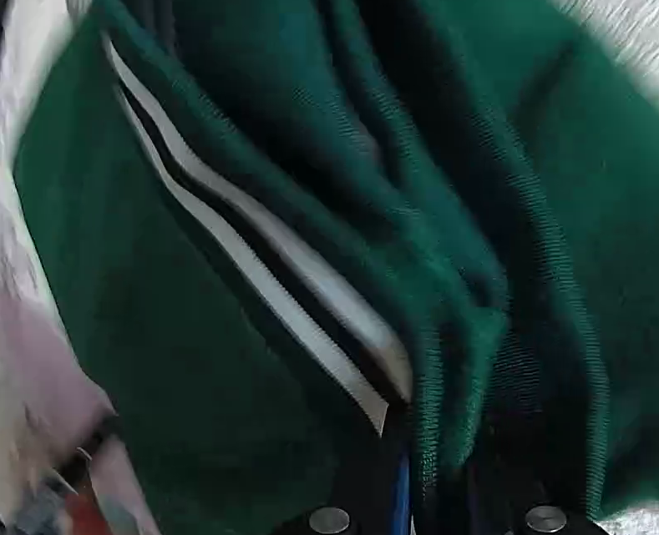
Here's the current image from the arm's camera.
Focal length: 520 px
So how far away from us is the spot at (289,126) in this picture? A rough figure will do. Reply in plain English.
As far as I can tell, the spot at (289,126) is 11 cm from the camera.
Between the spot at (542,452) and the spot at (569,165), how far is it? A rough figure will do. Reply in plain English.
The spot at (542,452) lies at a distance from the spot at (569,165) of about 6 cm.
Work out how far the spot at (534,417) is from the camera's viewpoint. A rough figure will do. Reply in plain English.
As far as I can tell, the spot at (534,417) is 10 cm from the camera.
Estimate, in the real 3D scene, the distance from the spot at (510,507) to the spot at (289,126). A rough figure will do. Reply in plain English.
Straight-line distance, the spot at (510,507) to the spot at (289,126): 9 cm.
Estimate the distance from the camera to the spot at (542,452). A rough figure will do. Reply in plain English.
Measured from the camera, the spot at (542,452) is 10 cm away.
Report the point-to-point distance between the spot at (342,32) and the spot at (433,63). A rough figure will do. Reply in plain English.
The distance of the spot at (342,32) from the spot at (433,63) is about 2 cm.
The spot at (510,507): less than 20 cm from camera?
yes
